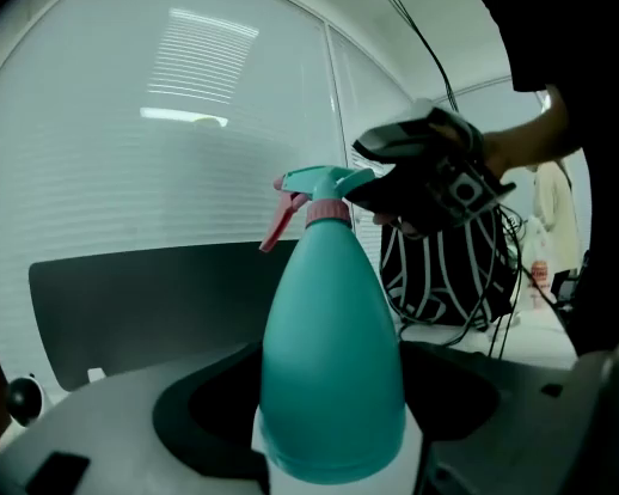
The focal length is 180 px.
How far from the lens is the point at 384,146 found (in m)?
0.112

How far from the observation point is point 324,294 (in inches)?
2.68

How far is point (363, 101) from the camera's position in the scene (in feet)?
2.628

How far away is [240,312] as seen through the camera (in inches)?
14.33

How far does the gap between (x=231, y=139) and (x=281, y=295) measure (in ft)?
1.603

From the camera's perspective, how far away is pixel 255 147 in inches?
17.85

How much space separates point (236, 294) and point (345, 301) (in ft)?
1.143

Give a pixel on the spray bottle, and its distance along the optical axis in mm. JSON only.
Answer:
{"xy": [331, 358], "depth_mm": 59}

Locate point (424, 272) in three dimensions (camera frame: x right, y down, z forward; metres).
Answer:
(0.266, 0.056, 0.364)

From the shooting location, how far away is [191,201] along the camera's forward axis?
0.365m

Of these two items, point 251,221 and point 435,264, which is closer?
point 435,264

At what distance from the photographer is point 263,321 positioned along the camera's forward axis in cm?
39.1

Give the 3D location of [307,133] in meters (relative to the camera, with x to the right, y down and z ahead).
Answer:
(-0.013, -0.386, 0.559)

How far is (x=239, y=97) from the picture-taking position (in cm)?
42.5

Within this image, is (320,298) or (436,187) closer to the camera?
(320,298)

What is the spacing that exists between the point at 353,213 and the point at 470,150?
1.716 feet

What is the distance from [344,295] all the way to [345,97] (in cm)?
98.6

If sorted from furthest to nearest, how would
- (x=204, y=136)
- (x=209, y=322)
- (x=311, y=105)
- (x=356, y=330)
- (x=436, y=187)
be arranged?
(x=311, y=105), (x=204, y=136), (x=209, y=322), (x=436, y=187), (x=356, y=330)
